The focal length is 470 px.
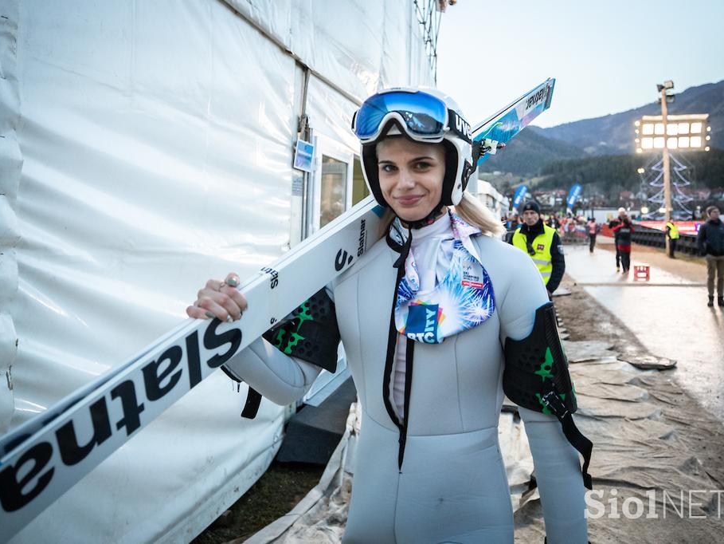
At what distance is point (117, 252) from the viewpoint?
2.35 m

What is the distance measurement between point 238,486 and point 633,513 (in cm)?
275

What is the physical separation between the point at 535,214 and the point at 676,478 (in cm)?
414

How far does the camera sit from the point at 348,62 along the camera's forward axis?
5.05m

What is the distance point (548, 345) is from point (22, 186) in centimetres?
208

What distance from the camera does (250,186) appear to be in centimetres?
341

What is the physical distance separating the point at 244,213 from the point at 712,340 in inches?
298

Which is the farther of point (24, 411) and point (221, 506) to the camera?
point (221, 506)

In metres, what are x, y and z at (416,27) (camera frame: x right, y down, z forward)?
(0.97, -4.30, 8.23)

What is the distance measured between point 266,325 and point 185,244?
1.61 meters

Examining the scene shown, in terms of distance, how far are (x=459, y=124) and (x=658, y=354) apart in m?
6.76

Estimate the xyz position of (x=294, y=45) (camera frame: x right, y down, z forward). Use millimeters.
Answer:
(-556, -1860, 3818)

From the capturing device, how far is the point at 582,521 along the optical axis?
4.44 ft

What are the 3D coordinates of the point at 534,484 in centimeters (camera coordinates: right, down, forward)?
(124, 153, 337)

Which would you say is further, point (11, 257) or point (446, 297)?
point (11, 257)

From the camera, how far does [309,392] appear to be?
4.57 m

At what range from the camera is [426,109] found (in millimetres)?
1453

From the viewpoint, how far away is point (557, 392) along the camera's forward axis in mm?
1364

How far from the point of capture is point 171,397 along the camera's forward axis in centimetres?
119

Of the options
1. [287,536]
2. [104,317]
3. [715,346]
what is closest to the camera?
[104,317]

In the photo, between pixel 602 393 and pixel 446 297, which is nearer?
pixel 446 297

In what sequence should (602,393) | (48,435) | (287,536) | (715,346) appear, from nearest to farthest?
(48,435), (287,536), (602,393), (715,346)

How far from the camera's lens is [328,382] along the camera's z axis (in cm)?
503
